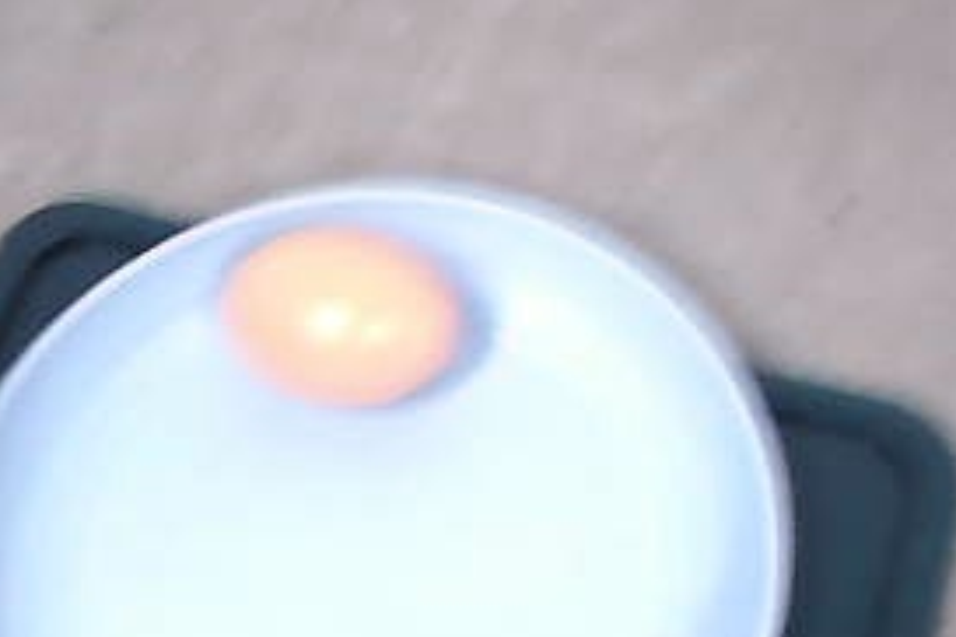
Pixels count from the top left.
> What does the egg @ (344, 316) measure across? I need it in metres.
0.059
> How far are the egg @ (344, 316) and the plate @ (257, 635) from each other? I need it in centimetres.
8.0
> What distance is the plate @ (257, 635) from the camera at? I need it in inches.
15.2
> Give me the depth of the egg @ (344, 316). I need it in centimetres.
38.0
